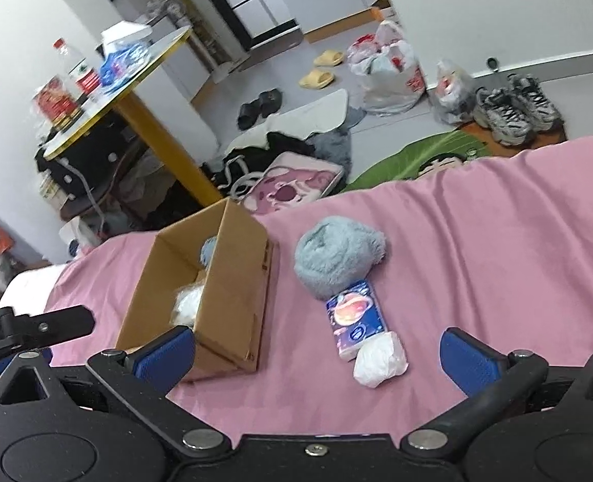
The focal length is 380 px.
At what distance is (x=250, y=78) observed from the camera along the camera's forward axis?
2.52 m

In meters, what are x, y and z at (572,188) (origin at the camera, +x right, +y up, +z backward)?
(0.285, 0.054, -0.320)

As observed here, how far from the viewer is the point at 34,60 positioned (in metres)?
1.29

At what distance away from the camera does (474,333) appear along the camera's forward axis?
0.30 m

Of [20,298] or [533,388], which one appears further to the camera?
[20,298]

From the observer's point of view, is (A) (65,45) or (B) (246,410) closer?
(B) (246,410)

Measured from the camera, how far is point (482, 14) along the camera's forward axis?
999 mm

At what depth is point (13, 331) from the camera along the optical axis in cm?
15.7

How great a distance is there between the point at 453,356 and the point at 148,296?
1.517 feet

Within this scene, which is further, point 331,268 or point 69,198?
point 69,198

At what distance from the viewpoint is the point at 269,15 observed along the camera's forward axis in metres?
2.71

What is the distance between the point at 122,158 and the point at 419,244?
1301 millimetres

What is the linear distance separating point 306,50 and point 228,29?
0.93 m

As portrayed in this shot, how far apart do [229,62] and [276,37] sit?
44.1 cm

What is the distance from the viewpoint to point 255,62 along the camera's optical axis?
271.4cm

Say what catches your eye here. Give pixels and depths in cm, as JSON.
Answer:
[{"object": "tissue packet", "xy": [355, 318], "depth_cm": 37.1}, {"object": "pink bedcover", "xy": [535, 248], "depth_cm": 31.1}, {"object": "grey-blue fluffy ball", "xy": [338, 260], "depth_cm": 38.1}, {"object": "small white wad", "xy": [380, 357], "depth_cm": 32.0}, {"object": "open cardboard box", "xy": [235, 303], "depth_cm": 41.5}]

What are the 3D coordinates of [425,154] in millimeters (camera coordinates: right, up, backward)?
(413, 277, -1158)

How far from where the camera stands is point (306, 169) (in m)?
1.29
